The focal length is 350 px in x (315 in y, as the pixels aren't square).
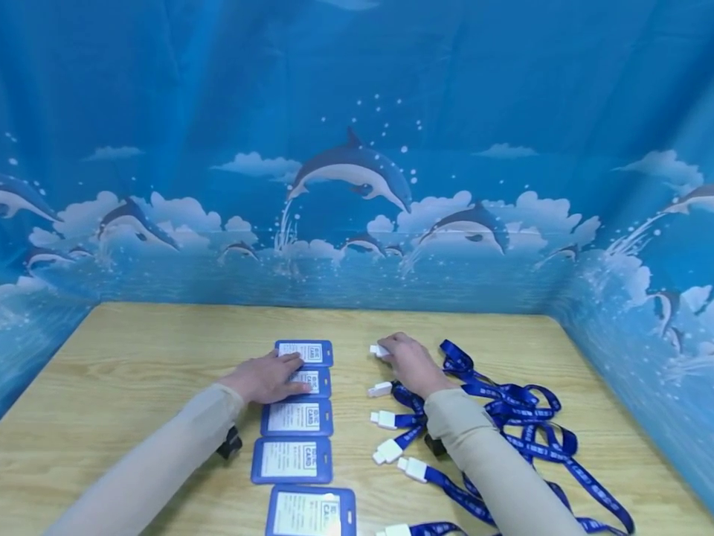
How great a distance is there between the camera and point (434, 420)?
48.4 centimetres

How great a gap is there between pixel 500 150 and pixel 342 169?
226mm

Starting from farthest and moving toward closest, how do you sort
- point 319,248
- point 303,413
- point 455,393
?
point 319,248 → point 303,413 → point 455,393

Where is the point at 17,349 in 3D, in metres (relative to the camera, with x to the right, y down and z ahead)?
(-0.578, 0.154, 0.535)

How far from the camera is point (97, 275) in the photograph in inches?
25.61

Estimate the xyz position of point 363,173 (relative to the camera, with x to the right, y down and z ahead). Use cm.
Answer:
(0.8, -15.9, 54.0)

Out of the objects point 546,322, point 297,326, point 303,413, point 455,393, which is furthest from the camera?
point 546,322

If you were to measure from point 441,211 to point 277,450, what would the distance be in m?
0.478

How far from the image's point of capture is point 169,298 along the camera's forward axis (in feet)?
2.353

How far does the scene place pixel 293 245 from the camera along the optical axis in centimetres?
62.7

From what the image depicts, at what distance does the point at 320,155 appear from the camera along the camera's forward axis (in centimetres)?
51.4

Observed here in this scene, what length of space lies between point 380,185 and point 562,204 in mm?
293

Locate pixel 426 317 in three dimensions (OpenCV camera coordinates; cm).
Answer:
(14.9, 11.8, 79.0)

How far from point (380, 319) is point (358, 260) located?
17.9 cm

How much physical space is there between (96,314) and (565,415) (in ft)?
2.925

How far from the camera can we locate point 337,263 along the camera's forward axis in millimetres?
673

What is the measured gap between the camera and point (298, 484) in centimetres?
46.8

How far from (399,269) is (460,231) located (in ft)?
0.425

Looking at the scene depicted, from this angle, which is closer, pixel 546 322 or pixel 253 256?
pixel 253 256

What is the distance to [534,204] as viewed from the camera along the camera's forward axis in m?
0.611

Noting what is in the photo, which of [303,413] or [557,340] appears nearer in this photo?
[303,413]

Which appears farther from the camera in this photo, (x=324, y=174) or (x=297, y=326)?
(x=297, y=326)

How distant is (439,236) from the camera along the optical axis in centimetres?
63.8
